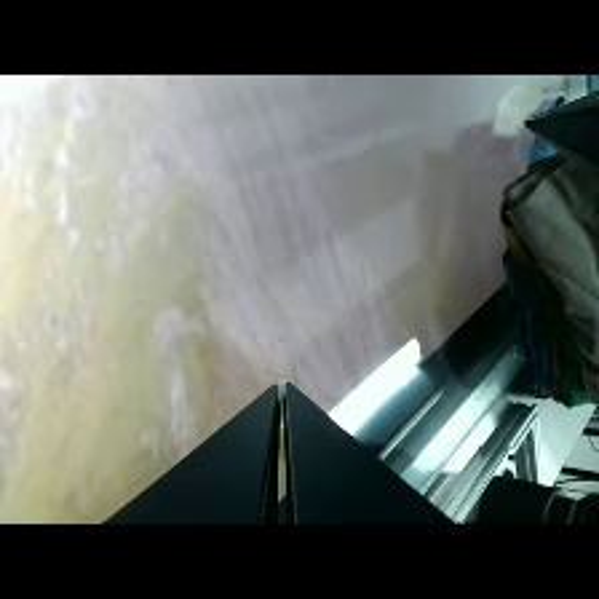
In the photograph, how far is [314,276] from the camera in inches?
20.29

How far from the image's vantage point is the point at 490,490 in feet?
2.394

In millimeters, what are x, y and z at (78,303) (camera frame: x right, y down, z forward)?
(-111, -4, 356)

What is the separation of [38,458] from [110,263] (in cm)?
11.4

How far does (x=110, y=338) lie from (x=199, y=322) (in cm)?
6.9

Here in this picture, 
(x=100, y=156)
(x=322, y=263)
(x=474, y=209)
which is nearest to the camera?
(x=100, y=156)

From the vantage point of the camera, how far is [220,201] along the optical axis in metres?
0.432

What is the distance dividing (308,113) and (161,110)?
0.142 metres

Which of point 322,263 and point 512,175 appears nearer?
point 322,263

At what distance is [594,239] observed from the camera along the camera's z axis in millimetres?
723

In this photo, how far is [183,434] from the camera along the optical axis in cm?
41.9

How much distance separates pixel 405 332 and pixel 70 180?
0.378 meters

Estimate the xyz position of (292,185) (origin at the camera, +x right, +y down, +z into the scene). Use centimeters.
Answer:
(1.1, -9.4, 48.9)

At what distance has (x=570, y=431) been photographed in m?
1.006

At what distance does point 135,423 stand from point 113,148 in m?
0.164

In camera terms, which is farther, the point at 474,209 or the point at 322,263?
the point at 474,209

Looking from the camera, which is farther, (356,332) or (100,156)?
(356,332)

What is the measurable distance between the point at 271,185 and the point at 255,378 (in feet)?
0.464

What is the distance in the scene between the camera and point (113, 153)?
1.221 feet

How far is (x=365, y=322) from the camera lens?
57.6 centimetres

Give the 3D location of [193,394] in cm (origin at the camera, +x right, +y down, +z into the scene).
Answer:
(-5.6, 5.6, 42.5)

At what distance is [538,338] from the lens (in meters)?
0.830

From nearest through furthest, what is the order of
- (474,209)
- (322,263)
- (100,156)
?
(100,156), (322,263), (474,209)
